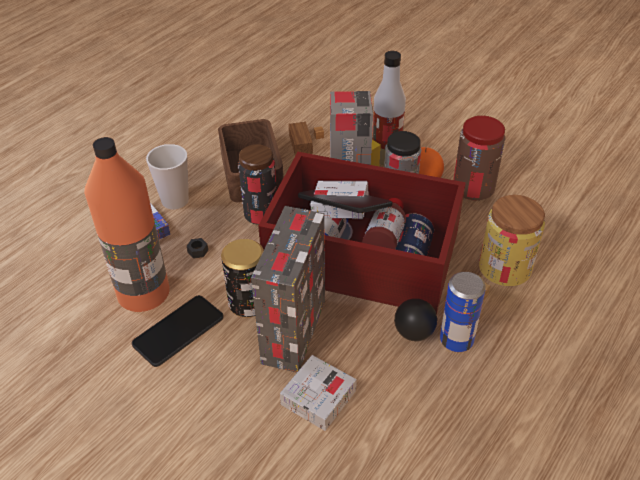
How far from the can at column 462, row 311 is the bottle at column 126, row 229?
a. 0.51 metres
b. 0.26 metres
a
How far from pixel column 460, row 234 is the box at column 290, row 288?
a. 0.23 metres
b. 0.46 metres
b
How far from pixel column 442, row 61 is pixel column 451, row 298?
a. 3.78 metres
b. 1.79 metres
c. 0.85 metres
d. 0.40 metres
c
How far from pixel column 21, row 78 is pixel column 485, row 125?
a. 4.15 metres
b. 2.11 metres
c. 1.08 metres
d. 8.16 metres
c
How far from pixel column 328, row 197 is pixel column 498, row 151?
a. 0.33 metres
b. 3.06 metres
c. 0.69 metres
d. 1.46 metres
a
